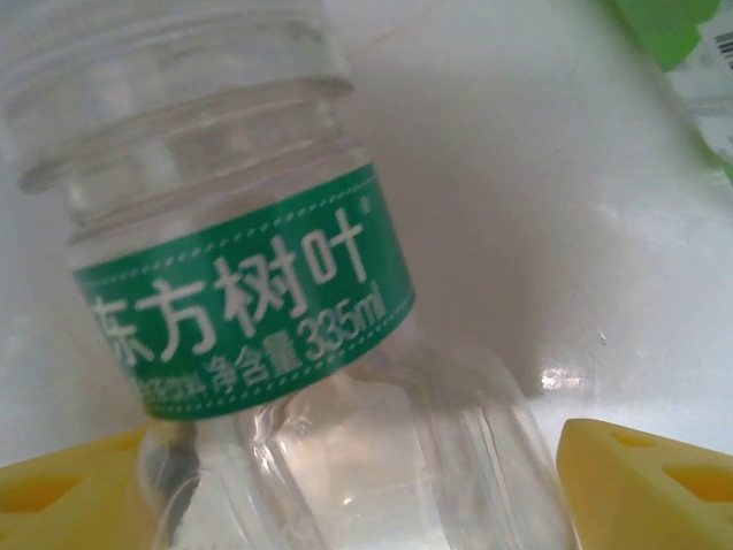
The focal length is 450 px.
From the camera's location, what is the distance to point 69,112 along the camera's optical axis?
80 millimetres

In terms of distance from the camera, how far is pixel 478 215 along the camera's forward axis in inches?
3.61

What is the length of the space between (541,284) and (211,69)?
77 mm

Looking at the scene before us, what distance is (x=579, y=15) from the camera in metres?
0.084

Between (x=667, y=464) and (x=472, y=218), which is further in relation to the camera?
(x=472, y=218)

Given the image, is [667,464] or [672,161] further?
[672,161]

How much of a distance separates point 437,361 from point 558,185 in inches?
1.79

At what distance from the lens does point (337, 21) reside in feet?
0.265

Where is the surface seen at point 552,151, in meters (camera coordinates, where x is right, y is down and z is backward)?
(0.037, -0.025, -0.090)

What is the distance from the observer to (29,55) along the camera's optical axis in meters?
0.079

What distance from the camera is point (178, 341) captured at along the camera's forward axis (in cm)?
7.1

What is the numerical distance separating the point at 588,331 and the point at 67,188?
0.361ft

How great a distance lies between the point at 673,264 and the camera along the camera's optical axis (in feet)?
0.322

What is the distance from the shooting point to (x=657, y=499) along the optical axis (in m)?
0.063

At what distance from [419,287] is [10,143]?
82mm

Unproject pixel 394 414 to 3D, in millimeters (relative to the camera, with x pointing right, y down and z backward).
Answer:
(7, 33, -107)

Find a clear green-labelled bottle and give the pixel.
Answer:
(246,288)
